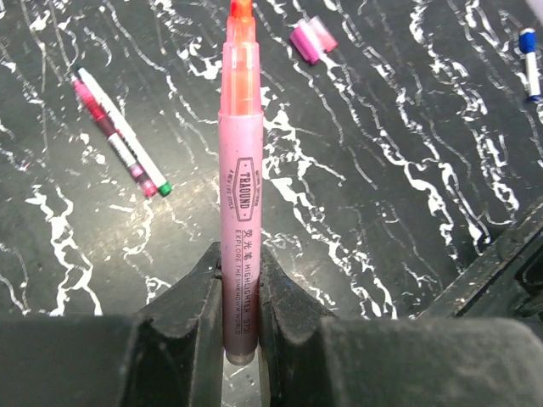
| depth excess of the dark blue-tipped marker @ (x=529, y=64) over the pink-red pen @ (x=242, y=170) | 44.3 centimeters |
| depth excess of the surface at (x=540, y=105) over the surface at (x=326, y=257) | 18.0 centimeters |
| depth excess of the surface at (x=310, y=197) over the surface at (x=39, y=160) | 8.5 centimeters |
| depth excess of the surface at (x=517, y=176) over the surface at (x=417, y=245) | 8.4 centimeters |
| viewer distance to the surface at (x=520, y=276) | 44.0 centimeters |
| dist the pink-red pen @ (x=242, y=170) to the surface at (x=39, y=160) | 25.5 centimeters |
| estimated 3D distance, the surface at (x=540, y=105) to the dark blue-tipped marker @ (x=529, y=64) | 6.1 centimeters |
| straight-line distance the surface at (x=326, y=257) to the surface at (x=417, y=245) | 11.2 centimeters |
